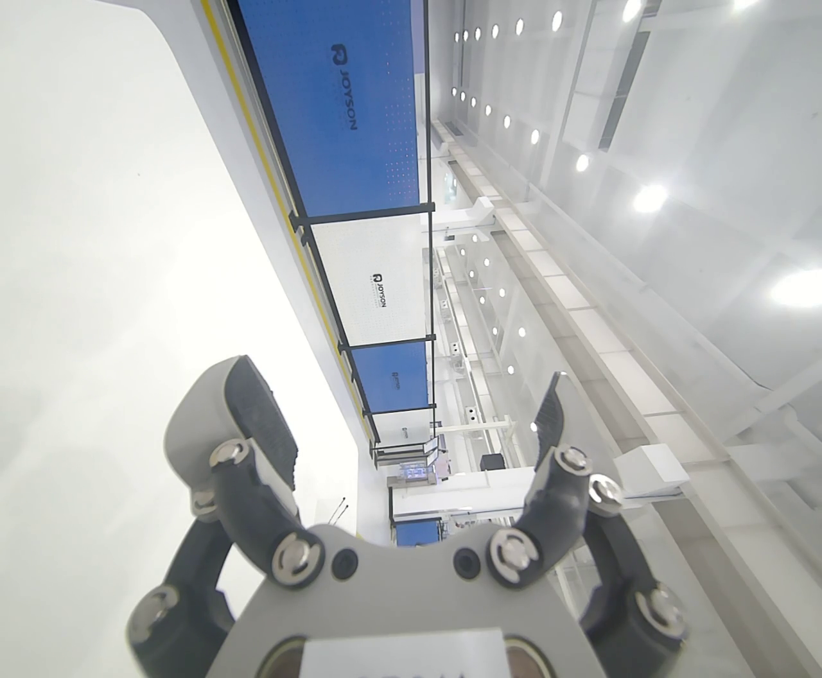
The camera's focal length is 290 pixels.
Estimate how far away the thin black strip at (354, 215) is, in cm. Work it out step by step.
Real size: about 89.1 cm
Opposite edges: (298, 222), (434, 206)
Size in the image = sqrt((434 - 298)^2 + (222 - 206)^2) = 137 px
Depth = focal length * real size / size in the image = 290 * 89.1 / 137 = 188.6 cm
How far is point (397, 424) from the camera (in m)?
3.799
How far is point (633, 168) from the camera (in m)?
3.334
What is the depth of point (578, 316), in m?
3.996
